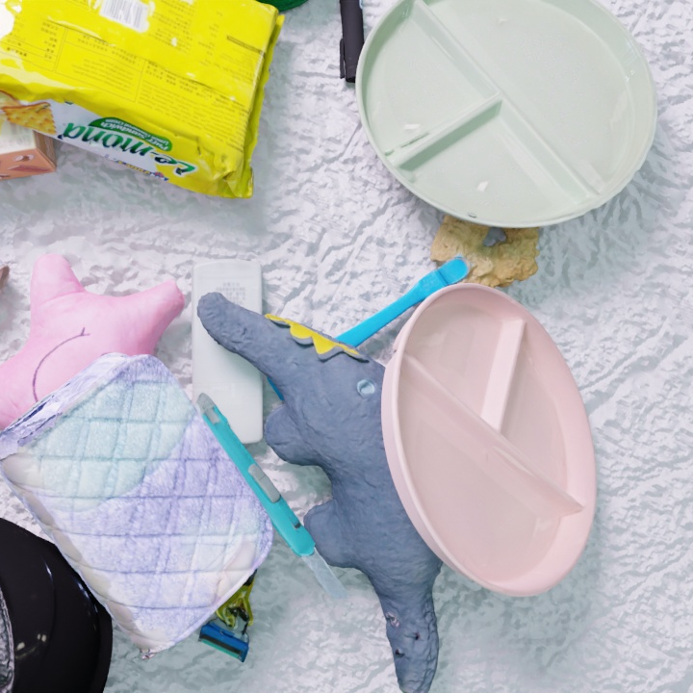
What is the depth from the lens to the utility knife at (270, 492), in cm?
67.9
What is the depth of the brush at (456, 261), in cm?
70.6
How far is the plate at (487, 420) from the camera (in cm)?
65.0
